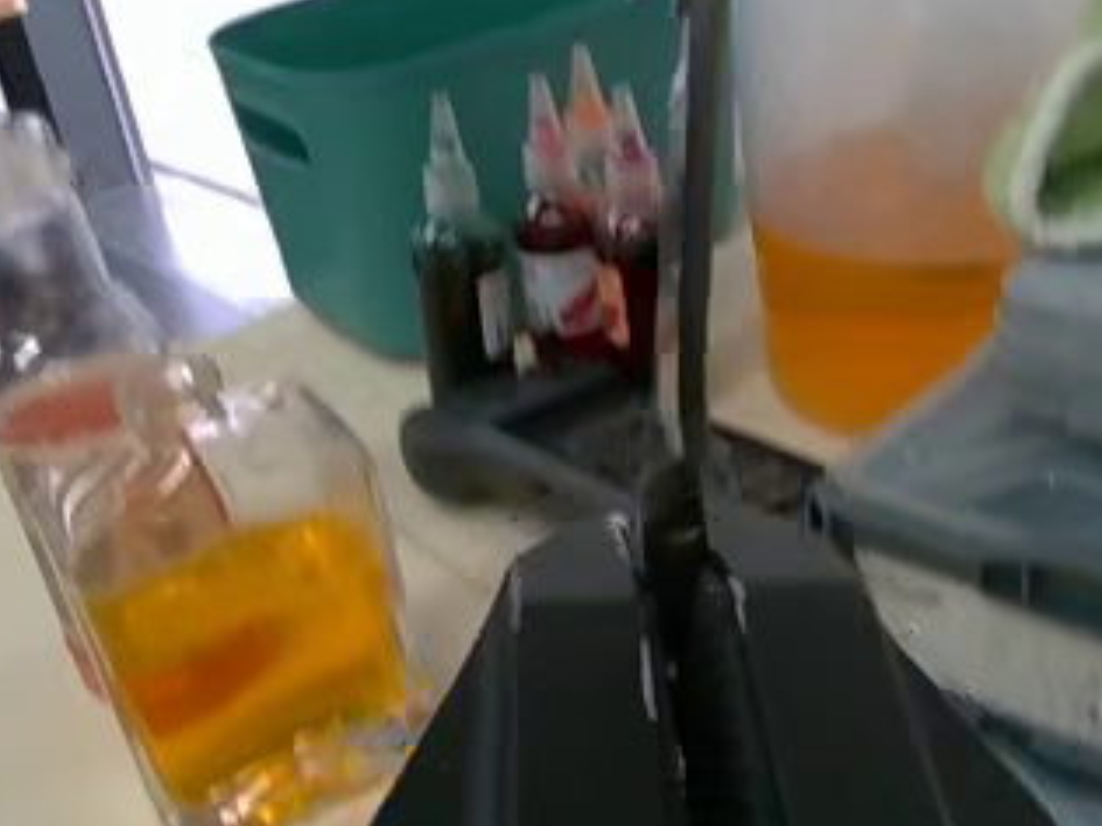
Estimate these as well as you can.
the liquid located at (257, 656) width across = 8.0 centimeters
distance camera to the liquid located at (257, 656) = 39.0 centimeters
